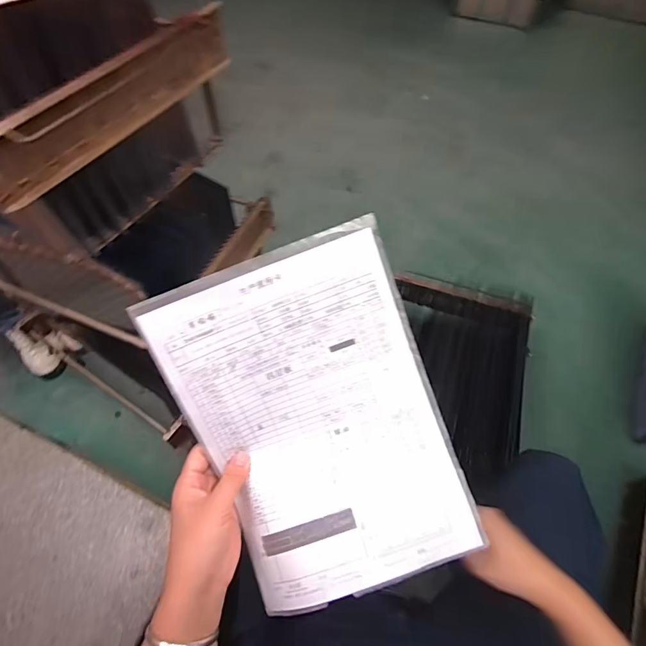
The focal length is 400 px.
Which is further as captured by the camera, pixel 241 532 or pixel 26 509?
pixel 26 509

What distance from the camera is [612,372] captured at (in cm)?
109.5

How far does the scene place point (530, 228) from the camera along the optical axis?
157.6 cm

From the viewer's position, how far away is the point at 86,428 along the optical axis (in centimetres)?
105.0

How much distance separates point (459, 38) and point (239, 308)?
1915 mm

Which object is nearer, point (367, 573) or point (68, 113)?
point (367, 573)

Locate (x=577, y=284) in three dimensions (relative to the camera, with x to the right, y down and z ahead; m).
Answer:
(0.807, -0.123, 1.256)

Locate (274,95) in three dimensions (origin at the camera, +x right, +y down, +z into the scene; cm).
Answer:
(-24.3, -114.2, 198.8)

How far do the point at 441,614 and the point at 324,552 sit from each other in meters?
0.27

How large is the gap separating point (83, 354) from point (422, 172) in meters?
1.70

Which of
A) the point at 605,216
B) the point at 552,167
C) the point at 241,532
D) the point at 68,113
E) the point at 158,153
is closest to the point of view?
the point at 241,532

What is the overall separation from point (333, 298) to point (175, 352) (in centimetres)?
14.5

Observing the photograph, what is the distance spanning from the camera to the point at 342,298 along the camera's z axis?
0.36 meters

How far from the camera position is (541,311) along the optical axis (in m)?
1.21

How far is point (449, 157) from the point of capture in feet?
6.28

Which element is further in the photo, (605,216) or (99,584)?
(605,216)

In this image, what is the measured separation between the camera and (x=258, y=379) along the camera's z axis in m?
0.36

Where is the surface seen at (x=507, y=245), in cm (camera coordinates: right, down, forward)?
(70.5, -29.7, 151.3)

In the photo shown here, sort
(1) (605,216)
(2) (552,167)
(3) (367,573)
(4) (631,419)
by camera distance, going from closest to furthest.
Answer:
(3) (367,573) → (4) (631,419) → (1) (605,216) → (2) (552,167)

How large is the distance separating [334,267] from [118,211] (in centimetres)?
42.5

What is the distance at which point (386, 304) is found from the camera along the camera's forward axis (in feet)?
1.17

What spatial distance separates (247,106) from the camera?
203.3 cm

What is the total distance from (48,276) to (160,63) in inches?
38.98
